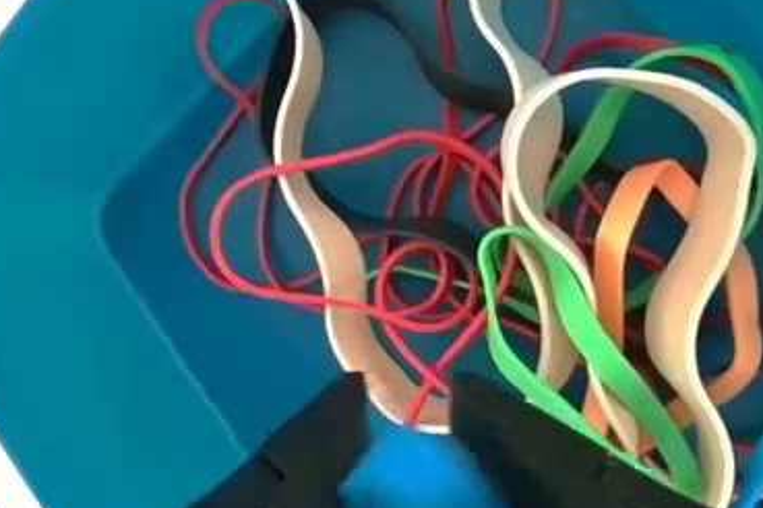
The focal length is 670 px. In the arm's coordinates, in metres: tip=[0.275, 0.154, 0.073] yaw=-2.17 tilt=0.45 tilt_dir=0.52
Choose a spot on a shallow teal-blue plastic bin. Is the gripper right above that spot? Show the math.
Shallow teal-blue plastic bin: pixel (137, 372)
Spot straight below the gripper: (481, 323)
Offset right in the picture ~ -0.102 m
Offset up in the picture ~ -0.024 m
Picture right, in the arm's axes = (cos(yaw), sin(yaw)) = (cos(-2.17), sin(-2.17)) = (-0.564, -0.826)
Picture up, in the arm's axes = (-sin(yaw), cos(yaw)) = (0.826, -0.564)
Move = offset right * picture right + offset up * picture up = -0.102 * (-0.564, -0.826) + (-0.024) * (0.826, -0.564) = (0.038, 0.098) m
Target = tip + move = (0.275, 0.154) + (0.038, 0.098) = (0.313, 0.252) m
Distance to move = sqrt(0.038**2 + 0.098**2) = 0.105 m
Lined up (within 0.02 m)? 0.105 >= 0.02, so no
